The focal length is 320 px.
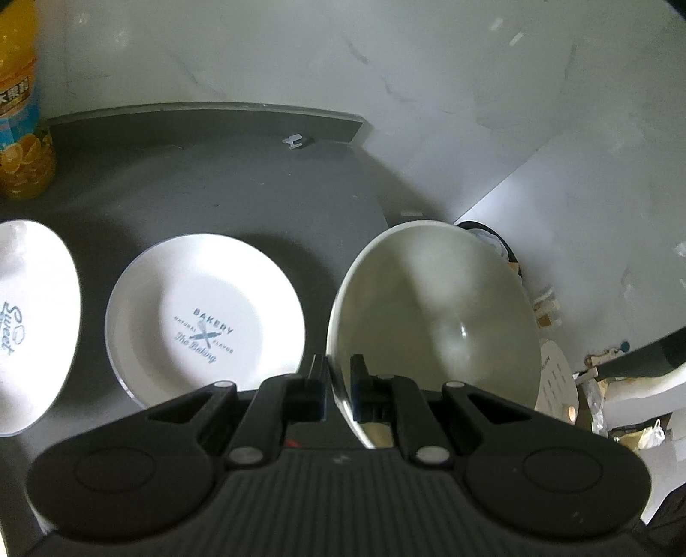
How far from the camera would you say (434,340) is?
20.4cm

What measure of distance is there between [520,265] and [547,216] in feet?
0.519

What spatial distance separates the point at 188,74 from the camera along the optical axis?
0.891 ft

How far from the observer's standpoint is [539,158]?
2.167ft

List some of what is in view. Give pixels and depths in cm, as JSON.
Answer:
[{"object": "white bowl", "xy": [433, 309], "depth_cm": 20.2}, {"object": "Bakery plate", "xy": [202, 317], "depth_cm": 25.6}]

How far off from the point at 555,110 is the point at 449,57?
368 millimetres

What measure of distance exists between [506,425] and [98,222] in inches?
13.99

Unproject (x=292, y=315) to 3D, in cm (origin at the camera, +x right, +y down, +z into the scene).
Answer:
(-4.1, 3.0, 26.9)

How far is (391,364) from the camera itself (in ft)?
0.617

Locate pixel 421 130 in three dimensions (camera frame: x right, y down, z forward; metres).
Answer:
(0.142, -0.262, 0.499)

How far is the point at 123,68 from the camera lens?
0.221m

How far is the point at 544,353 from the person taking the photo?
0.461 m

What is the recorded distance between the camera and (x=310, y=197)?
38.0cm

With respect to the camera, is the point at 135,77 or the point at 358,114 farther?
the point at 358,114

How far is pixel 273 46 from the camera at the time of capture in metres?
0.280

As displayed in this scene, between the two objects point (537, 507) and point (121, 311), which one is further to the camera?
point (121, 311)

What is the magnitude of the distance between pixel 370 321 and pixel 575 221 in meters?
0.716

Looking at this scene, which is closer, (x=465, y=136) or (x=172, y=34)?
(x=172, y=34)
